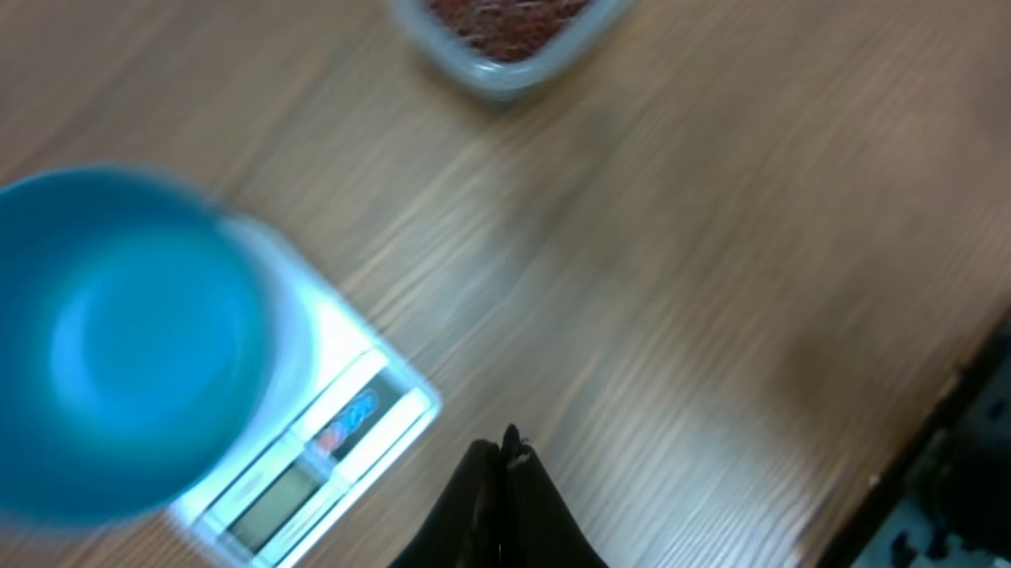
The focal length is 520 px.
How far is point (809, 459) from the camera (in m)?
0.351
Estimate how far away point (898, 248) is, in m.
0.372
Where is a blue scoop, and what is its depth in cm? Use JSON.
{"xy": [135, 317], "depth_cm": 29.7}
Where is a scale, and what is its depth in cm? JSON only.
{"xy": [349, 404], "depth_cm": 31.7}
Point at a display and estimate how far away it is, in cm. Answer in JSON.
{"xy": [293, 488], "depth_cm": 31.1}
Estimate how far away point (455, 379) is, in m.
0.342
